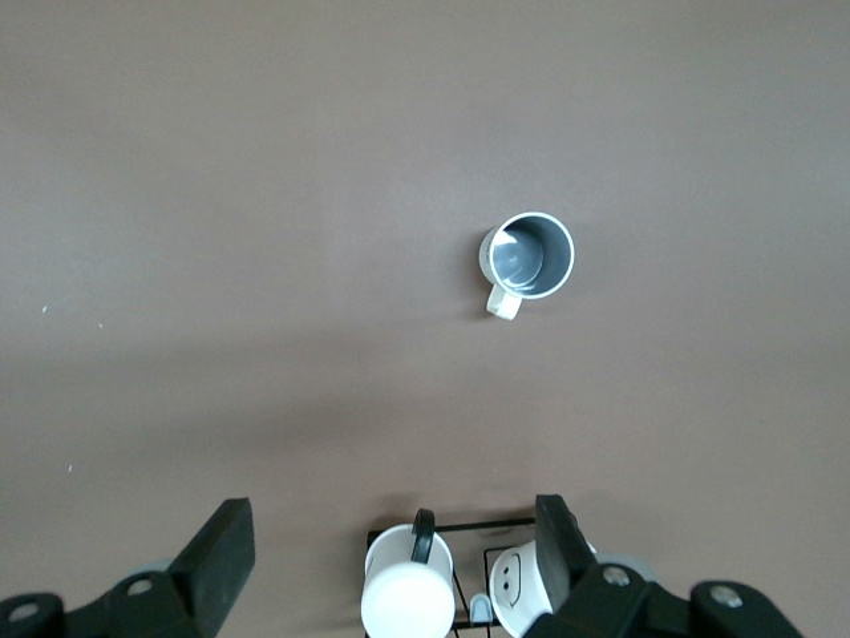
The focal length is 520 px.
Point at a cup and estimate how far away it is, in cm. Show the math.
Pixel: (526, 253)
Edges: (491, 281), (568, 231)
Size in the image = √((568 - 491)² + (281 - 231)²) = 92 px
True size ≈ 9.5 cm
Depth = focal length × true size / size in the image = 520 × 9.5 / 92 = 53.7 cm
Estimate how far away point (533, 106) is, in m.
0.573
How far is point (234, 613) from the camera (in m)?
0.623
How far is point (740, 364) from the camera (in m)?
0.618
